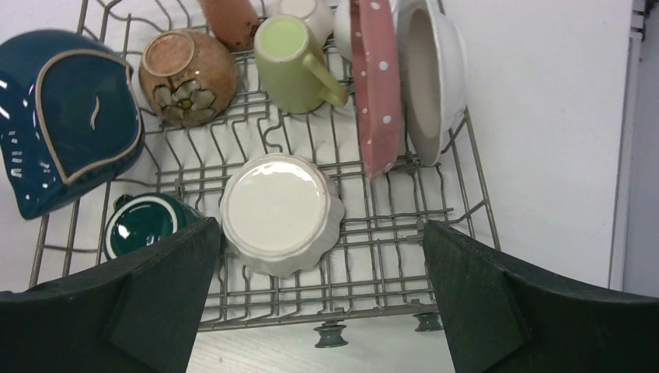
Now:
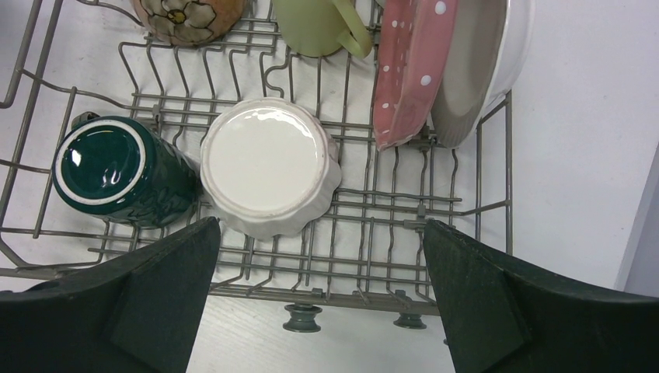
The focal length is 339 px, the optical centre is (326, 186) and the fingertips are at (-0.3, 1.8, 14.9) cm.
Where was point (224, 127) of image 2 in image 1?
[236, 186]
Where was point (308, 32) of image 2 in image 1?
[292, 94]
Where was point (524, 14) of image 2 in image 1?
[456, 51]
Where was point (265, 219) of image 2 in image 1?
[284, 256]
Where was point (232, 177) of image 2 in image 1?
[250, 226]
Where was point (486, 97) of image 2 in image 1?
[442, 119]
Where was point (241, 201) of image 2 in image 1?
[261, 245]
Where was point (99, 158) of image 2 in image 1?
[141, 229]
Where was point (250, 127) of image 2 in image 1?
[258, 182]
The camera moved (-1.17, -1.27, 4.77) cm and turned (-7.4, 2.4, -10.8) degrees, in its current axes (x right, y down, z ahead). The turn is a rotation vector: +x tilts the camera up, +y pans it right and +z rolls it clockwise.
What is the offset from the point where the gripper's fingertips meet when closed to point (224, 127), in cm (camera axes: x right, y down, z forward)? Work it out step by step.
Same point in image 1: (236, 186)
Lens distortion: small
Corrected for the turn = (236, 186) rotated by (7.4, -2.4, 10.8) degrees = (225, 123)
Parallax in y = 123 - 127 = -4 px, too small to triangulate
Estimated depth ≈ 30.8 cm
Right of the camera = (x - centre x) × depth / focal length = (224 - 326) × 30.8 / 339 = -9.3 cm
Down from the camera = (y - centre y) × depth / focal length = (127 - 186) × 30.8 / 339 = -5.4 cm
Offset = (right, down, depth) - fingertips = (-9.3, -5.4, 30.8) - (-0.3, 1.8, 14.9) = (-9.0, -7.2, 15.9) cm
Would closing now pinch that exact spot? no
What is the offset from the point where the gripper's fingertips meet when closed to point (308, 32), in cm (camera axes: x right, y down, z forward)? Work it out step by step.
Same point in image 1: (292, 94)
Lens distortion: small
Corrected for the turn = (292, 94) rotated by (7.4, -2.4, 10.8) degrees = (299, 38)
Parallax in x = 299 - 308 = -9 px, too small to triangulate
Estimated depth ≈ 32.7 cm
Right of the camera ≈ -1.8 cm
Down from the camera ≈ -15.0 cm
Offset = (right, down, depth) - fingertips = (-1.8, -15.0, 32.7) - (-0.3, 1.8, 14.9) = (-1.5, -16.8, 17.8) cm
Would closing now pinch that exact spot? no
